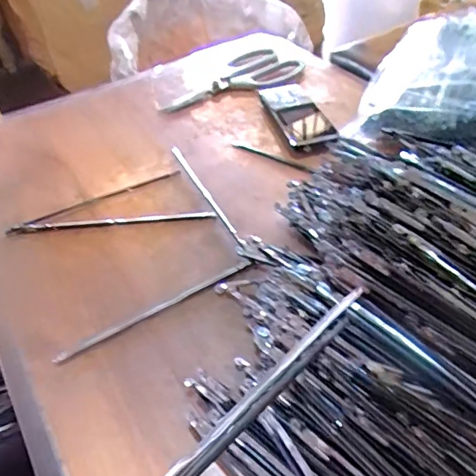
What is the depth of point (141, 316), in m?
0.342
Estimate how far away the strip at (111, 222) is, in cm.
41.5
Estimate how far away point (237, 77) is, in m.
0.575
